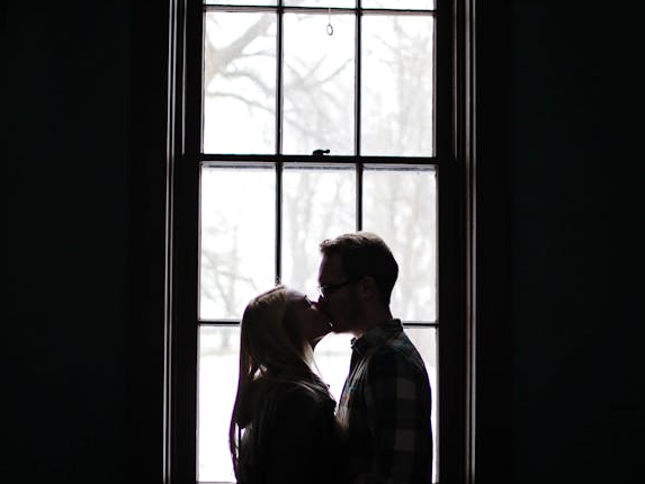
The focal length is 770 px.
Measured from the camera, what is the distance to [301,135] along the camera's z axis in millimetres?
2874

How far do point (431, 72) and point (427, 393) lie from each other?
148 cm

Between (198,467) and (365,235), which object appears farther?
(198,467)

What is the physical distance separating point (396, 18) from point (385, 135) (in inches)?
17.9

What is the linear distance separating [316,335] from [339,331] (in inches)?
2.6

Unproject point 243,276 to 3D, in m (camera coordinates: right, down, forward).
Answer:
(-0.29, 0.13, 2.83)

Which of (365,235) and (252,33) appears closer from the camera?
(365,235)

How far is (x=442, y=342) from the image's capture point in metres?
2.81

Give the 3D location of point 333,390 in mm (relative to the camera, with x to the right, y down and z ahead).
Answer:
(42, 550, 2842)

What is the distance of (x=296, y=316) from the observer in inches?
82.2

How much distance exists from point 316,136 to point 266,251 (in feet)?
1.55

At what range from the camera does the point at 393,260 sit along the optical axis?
2.04 m

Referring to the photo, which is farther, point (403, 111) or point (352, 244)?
point (403, 111)

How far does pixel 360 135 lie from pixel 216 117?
1.78 ft

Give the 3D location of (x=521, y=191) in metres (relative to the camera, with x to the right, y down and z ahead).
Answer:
(0.70, -0.18, 2.71)

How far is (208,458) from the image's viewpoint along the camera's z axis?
2.80 metres

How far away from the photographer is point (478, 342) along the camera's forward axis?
267 cm

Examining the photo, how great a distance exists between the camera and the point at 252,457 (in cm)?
189

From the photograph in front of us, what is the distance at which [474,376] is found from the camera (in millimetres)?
2674

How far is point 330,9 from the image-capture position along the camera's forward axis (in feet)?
9.58

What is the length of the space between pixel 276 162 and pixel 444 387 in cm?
103
